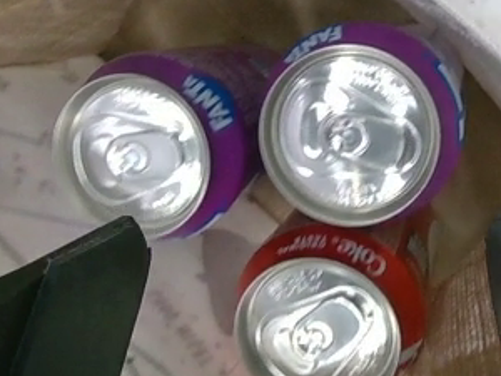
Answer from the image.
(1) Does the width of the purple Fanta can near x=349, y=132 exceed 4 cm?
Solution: yes
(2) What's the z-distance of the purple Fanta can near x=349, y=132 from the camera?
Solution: 19 cm
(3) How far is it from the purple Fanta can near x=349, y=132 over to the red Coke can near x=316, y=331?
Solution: 6 cm
